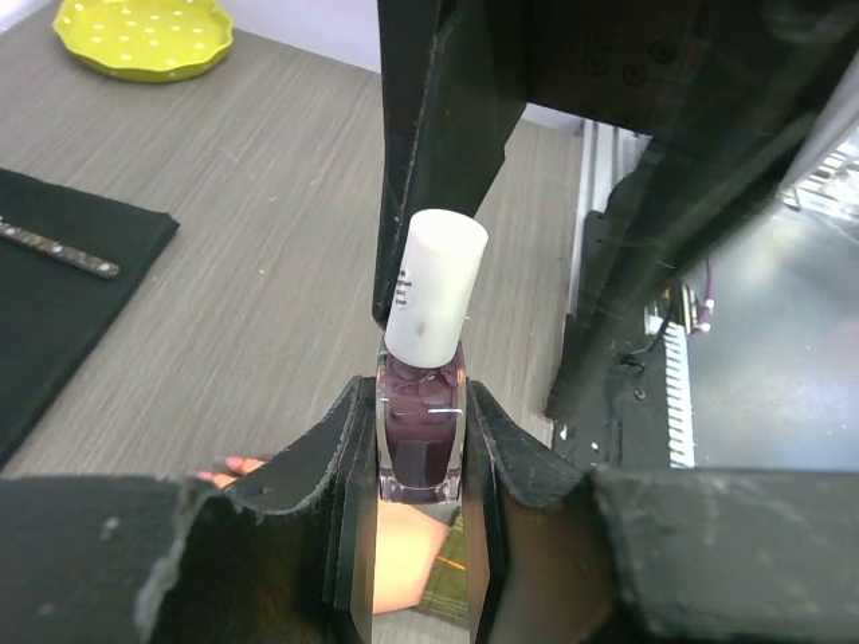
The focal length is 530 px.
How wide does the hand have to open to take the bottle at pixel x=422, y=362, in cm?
1.9 cm
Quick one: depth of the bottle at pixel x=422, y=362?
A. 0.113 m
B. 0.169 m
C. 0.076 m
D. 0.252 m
A.
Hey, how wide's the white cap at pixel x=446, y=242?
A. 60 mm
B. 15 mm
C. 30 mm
B.
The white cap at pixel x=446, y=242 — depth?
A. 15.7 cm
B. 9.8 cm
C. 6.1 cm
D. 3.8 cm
B.
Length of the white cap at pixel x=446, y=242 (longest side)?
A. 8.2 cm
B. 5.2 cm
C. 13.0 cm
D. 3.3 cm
D.
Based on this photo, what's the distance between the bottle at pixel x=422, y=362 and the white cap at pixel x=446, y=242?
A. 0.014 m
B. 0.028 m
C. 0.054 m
B.
